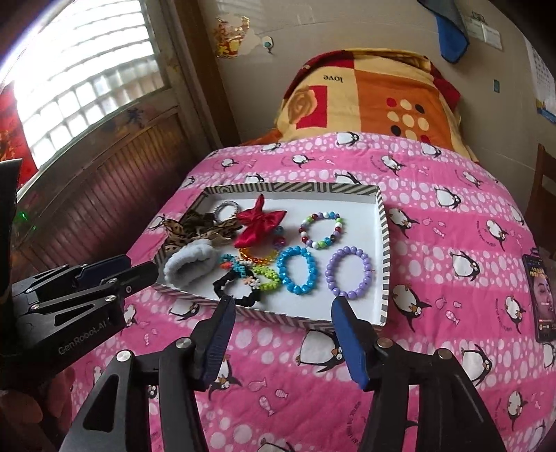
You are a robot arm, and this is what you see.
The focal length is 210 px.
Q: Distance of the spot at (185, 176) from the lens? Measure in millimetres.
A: The spot at (185, 176) sits about 668mm away.
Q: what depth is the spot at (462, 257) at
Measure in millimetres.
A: 228mm or so.
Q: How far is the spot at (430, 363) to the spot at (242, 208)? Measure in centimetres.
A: About 36.9cm apart.
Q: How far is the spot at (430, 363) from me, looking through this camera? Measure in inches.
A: Looks like 2.4in.
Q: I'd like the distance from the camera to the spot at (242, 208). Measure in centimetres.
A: 38.5cm.
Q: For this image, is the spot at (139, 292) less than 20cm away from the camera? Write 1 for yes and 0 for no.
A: 0
